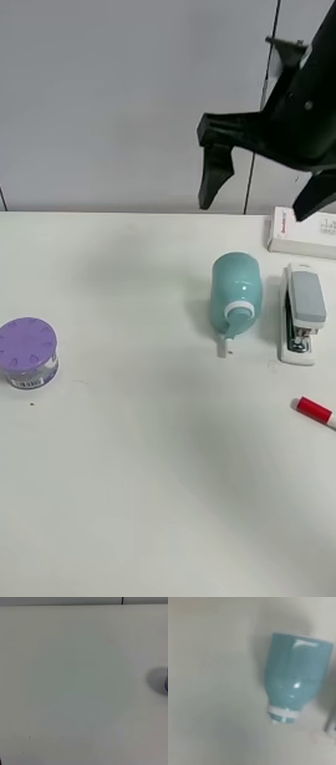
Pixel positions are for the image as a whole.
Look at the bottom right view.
Query: How far is the sharpener near 295,674 from where the picture was taken?
Options: 448 millimetres | 908 millimetres | 109 millimetres | 220 millimetres
Result: 220 millimetres
Query: check: width of the sharpener near 295,674 < 30 millimetres?
Options: No | Yes
Result: No
